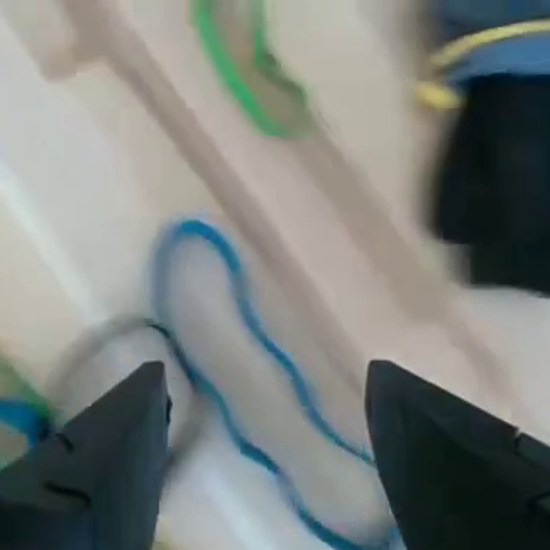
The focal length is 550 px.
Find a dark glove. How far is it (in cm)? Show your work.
Position in the image: (533, 202)
Endpoints: (523, 76), (538, 293)
Span in the image = √((538 - 523)² + (293 - 76)²) = 218 px
Physical span ≈ 8.6 cm
Depth = focal length × physical span / span in the image = 550 × 8.6 / 218 = 21.7 cm
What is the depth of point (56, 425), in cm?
22.3
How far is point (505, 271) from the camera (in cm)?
22.8
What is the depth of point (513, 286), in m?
0.23
